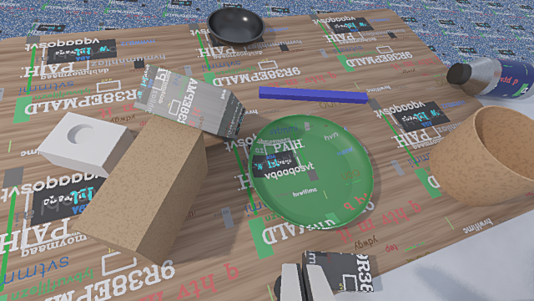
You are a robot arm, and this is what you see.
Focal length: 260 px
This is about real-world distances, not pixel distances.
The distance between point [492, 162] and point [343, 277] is 7.0 inches.
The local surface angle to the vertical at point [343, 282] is 90 degrees.
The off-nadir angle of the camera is 32 degrees.
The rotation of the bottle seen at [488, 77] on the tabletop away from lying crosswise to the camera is 1 degree.
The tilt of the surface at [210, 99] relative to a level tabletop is 33 degrees.
